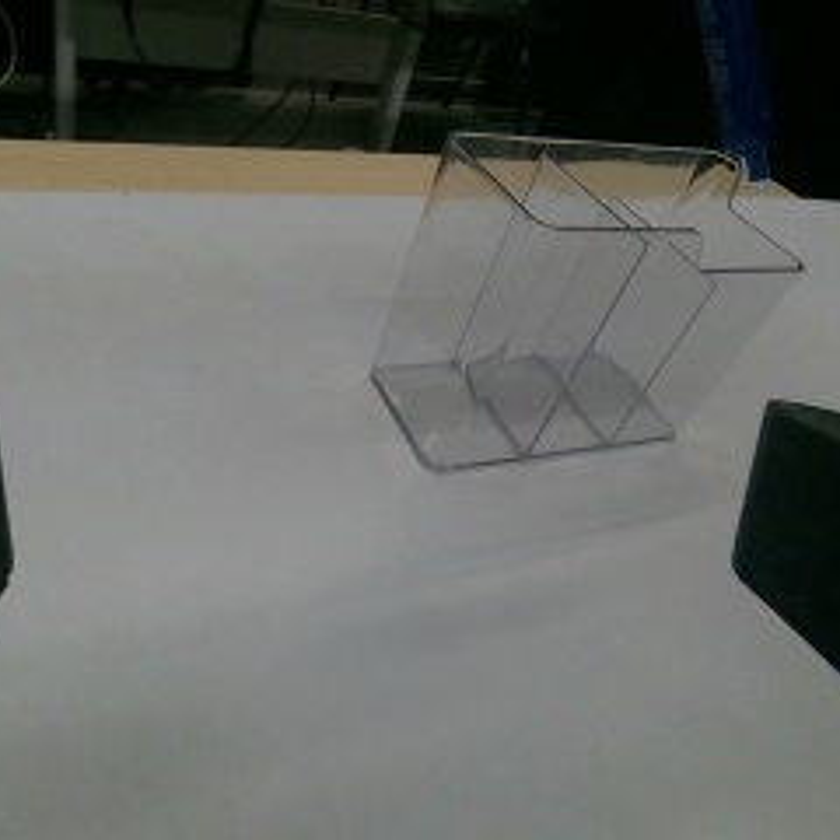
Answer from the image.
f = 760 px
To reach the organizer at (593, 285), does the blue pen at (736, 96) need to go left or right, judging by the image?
left
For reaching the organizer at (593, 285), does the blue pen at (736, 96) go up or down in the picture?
down
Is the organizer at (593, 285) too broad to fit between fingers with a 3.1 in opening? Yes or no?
yes
